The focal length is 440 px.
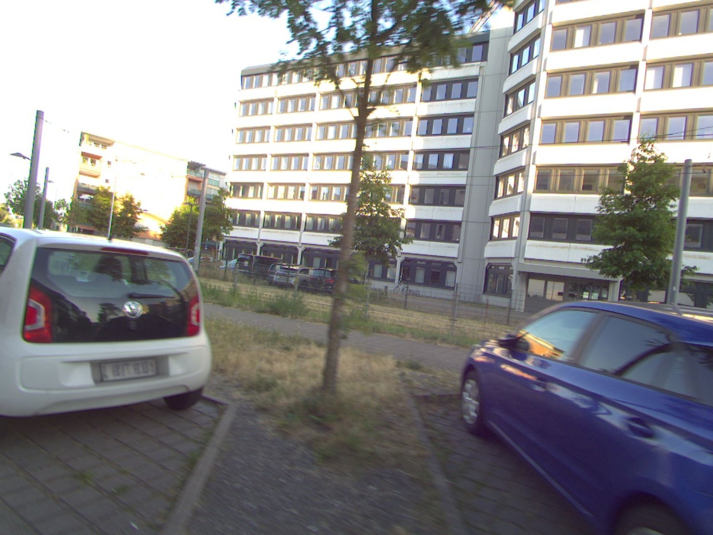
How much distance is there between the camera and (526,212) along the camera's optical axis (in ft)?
98.3

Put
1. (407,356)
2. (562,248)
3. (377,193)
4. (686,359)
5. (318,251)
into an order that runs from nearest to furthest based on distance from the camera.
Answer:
(686,359) < (407,356) < (377,193) < (562,248) < (318,251)

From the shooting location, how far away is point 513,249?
3048cm

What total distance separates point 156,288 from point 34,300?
86 centimetres

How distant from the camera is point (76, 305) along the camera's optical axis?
3.18 meters

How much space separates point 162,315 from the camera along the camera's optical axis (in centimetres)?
362

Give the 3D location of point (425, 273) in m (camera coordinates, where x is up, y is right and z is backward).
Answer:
(-0.59, 6.48, -40.52)

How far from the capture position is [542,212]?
1169 inches

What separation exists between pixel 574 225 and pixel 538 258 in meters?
3.06

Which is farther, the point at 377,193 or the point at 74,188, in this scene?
the point at 74,188

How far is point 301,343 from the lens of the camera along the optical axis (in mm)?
7579

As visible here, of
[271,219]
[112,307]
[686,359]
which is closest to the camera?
[686,359]

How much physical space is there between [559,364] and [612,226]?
19562 mm

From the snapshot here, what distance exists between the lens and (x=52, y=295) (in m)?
3.12

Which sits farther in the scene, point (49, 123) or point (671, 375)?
point (49, 123)

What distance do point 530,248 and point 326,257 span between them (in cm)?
2299

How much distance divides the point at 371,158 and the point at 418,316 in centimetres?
1405

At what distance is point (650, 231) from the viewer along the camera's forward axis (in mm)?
17604

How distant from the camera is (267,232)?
50.6 meters

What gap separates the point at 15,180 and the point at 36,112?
60269mm

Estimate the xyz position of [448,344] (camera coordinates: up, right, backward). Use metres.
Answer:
(-1.57, 1.95, -9.15)

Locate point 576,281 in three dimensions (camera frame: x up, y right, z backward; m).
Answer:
(-0.87, 14.85, -28.67)

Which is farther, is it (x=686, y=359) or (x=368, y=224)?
(x=368, y=224)
